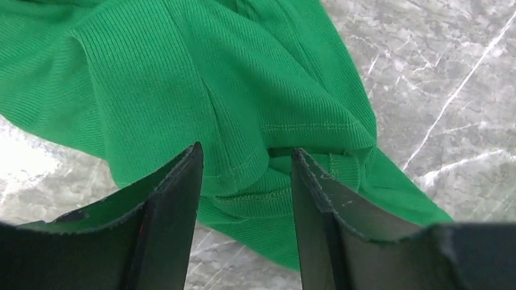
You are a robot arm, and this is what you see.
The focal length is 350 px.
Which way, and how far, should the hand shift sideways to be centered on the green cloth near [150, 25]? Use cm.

left: 4.0

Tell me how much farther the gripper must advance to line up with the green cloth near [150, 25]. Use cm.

3.7

